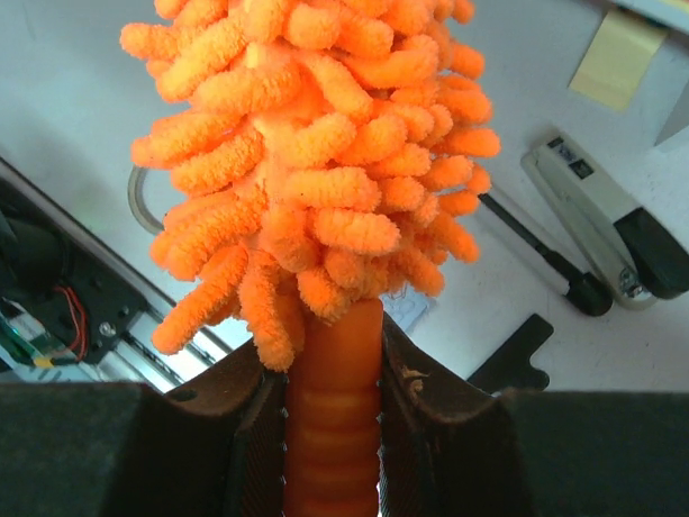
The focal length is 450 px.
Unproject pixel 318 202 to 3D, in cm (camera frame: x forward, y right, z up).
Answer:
(8.8, -0.5, 1.1)

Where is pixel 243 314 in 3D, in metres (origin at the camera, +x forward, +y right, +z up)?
(0.095, -0.022, -0.012)

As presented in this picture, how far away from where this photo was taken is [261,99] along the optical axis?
0.286ft

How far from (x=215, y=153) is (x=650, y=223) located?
32.6 centimetres

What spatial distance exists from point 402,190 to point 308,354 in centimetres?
4.3

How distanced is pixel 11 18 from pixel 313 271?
0.524 m

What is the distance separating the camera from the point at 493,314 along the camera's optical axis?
1.182ft

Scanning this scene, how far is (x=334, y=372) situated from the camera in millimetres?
102

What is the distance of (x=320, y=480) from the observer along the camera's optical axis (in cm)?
10.0

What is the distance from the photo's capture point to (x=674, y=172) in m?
0.369

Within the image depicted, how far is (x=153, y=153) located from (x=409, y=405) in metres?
0.071

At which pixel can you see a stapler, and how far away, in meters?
[612,232], 0.322 meters

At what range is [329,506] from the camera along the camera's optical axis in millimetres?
100

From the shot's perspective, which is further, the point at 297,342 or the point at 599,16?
the point at 599,16

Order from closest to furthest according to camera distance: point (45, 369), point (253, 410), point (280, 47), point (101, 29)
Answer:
point (253, 410), point (280, 47), point (45, 369), point (101, 29)

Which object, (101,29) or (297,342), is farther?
(101,29)

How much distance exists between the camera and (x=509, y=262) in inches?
14.41

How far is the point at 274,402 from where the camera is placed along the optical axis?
0.087 meters
